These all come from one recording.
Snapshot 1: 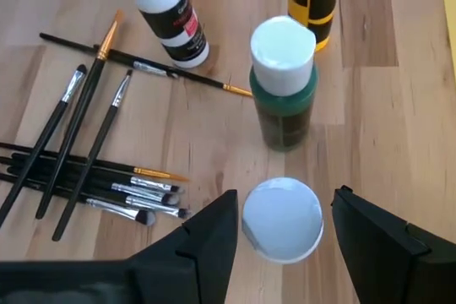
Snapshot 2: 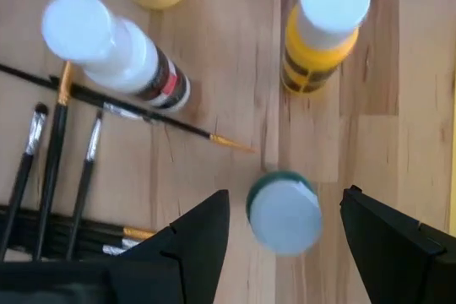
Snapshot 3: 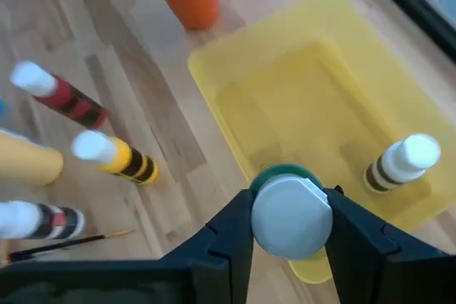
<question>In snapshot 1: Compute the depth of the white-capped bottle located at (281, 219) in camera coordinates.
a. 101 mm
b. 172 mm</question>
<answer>a. 101 mm</answer>
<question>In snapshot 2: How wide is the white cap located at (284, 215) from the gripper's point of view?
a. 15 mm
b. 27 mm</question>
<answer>b. 27 mm</answer>
